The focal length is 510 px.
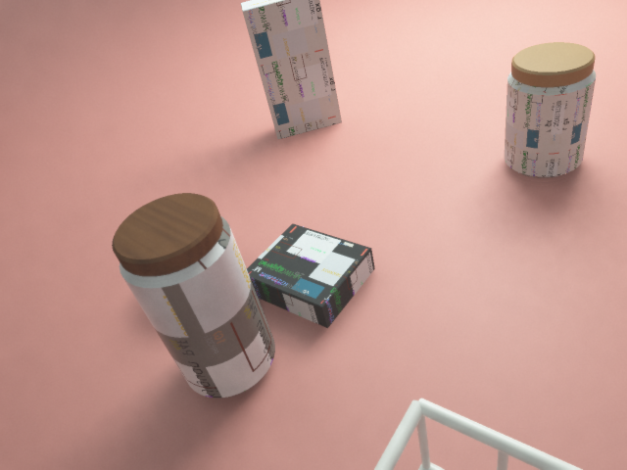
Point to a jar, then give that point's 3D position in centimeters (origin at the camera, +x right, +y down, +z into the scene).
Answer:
(549, 109), at (22.1, -11.8, 47.7)

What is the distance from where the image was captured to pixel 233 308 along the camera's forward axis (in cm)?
35.3

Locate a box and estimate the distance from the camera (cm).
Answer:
(293, 64), 65.1 cm

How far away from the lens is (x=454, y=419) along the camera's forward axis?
265 millimetres

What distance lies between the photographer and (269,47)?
63.3 centimetres

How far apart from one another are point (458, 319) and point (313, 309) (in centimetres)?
12.0

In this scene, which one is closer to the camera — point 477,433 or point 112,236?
point 477,433

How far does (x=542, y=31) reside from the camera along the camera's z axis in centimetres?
81.3

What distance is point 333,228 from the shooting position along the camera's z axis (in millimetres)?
537

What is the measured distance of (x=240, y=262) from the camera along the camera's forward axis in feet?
1.18

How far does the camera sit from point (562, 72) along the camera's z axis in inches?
17.97

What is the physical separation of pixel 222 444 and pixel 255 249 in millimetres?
215

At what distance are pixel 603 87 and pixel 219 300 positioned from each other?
577mm

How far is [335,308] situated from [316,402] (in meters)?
0.08

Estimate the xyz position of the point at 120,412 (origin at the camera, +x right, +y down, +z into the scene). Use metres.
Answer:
(-0.157, 0.144, 0.412)

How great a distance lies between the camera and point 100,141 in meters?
0.83

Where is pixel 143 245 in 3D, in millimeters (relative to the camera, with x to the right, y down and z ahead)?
(-108, 7, 321)

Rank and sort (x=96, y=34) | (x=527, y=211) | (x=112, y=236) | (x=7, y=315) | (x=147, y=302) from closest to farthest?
(x=147, y=302) < (x=527, y=211) < (x=7, y=315) < (x=112, y=236) < (x=96, y=34)

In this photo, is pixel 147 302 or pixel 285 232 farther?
pixel 285 232
